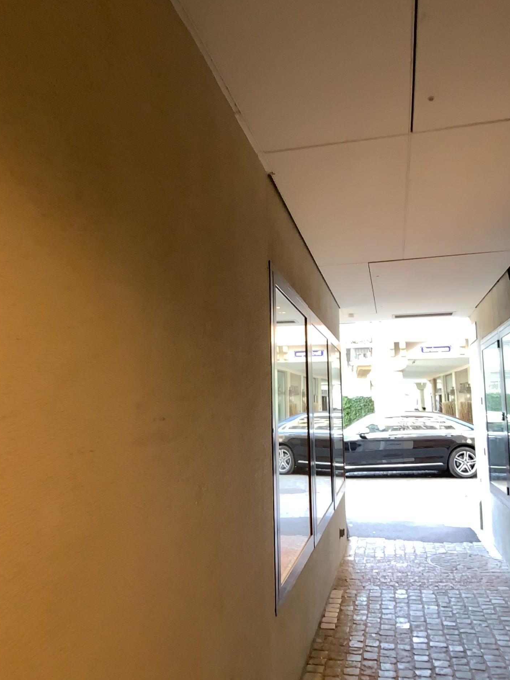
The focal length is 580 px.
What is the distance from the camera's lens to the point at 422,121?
7.49 ft

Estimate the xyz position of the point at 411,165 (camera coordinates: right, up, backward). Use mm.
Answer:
(724, 809, -2682)

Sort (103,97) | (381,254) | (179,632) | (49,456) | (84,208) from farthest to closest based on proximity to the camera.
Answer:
(381,254) > (179,632) > (103,97) > (84,208) > (49,456)

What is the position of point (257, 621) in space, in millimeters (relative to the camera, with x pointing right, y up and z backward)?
(10, -1091, -2259)

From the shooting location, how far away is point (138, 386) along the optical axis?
132 centimetres

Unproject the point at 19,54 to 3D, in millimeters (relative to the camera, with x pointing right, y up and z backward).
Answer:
(-381, 463, -939)

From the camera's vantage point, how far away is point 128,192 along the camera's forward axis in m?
1.31

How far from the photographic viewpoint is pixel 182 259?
5.33 ft

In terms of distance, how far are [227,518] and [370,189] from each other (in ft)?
6.03

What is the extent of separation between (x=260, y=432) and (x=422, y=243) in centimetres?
221

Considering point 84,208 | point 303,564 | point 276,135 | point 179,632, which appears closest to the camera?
point 84,208

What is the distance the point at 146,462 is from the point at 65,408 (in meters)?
0.37

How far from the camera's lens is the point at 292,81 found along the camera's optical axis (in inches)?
78.1

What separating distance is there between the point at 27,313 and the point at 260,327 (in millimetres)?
1605

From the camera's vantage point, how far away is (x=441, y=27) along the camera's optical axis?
171cm

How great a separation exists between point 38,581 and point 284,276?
8.33 feet

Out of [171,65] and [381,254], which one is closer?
[171,65]

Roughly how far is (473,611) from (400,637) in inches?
32.1

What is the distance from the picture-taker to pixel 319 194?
10.0 ft

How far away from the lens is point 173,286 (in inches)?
61.4

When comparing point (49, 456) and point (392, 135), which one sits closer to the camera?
point (49, 456)

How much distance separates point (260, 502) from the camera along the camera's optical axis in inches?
92.8

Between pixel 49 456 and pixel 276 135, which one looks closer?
pixel 49 456
